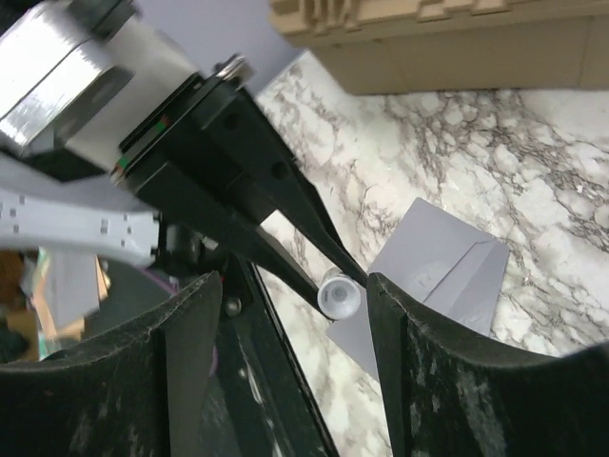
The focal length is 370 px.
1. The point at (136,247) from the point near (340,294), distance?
approx 38.4 cm
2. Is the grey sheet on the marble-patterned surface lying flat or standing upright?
Lying flat
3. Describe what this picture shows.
A black-fingered robot gripper has a small, pale, round object at its fingertips, above a marble-patterned surface with a grey sheet and a tan container on it.
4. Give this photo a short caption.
Robot arm over a marble-patterned counter
